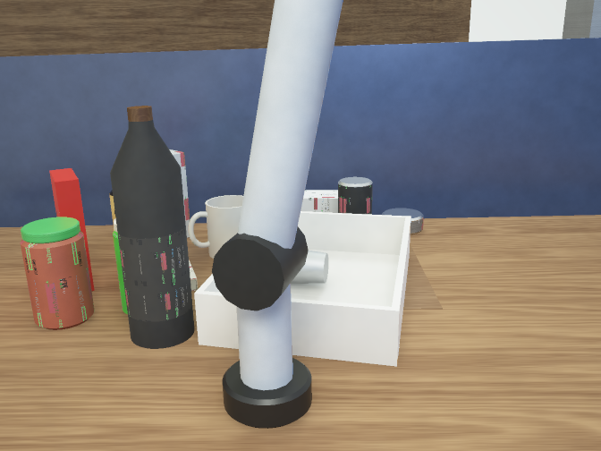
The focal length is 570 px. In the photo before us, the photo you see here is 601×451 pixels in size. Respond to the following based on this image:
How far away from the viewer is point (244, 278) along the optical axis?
0.548m

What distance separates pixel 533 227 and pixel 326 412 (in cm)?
75.6

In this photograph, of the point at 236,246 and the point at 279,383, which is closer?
the point at 236,246

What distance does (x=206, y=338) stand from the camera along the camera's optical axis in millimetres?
750

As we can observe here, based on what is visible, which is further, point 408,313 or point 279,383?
point 408,313

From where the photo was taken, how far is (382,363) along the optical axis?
704 millimetres

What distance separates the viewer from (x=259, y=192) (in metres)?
0.530

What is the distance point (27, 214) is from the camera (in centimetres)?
144.8

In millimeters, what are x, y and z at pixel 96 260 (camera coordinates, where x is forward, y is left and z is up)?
(1055, 384, -66)

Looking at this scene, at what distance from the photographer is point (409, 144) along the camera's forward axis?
1405mm

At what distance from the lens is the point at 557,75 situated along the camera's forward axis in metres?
1.358

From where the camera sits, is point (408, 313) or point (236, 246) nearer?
point (236, 246)

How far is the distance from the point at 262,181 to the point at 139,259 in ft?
0.863

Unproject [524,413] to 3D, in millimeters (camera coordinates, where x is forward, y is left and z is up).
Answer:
(614, -237, -200)

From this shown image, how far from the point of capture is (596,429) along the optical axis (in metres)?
0.590

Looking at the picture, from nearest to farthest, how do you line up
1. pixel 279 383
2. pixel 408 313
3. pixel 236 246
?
pixel 236 246, pixel 279 383, pixel 408 313

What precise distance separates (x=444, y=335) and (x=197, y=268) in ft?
1.483

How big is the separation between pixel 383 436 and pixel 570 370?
26.6cm

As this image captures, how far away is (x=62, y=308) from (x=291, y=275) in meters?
0.402

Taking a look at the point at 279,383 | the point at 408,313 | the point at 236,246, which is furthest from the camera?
the point at 408,313

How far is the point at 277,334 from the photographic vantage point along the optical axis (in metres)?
0.582

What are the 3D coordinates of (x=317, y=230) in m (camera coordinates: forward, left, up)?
(1.067, -0.031, -0.009)

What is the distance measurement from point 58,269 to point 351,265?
0.482 m
